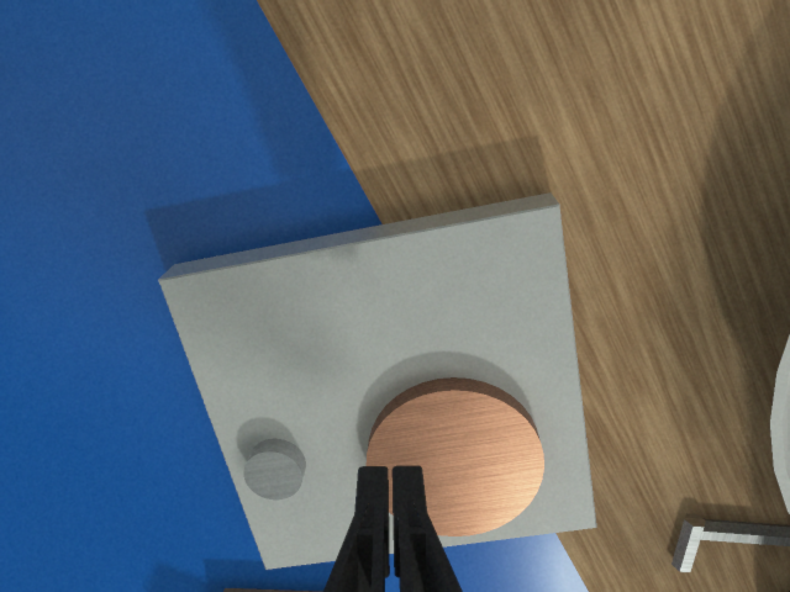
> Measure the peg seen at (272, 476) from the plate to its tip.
0.7 cm
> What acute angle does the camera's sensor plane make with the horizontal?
23°
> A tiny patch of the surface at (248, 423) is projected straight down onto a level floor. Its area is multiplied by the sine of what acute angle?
90°
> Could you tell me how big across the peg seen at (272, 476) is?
1.9 cm
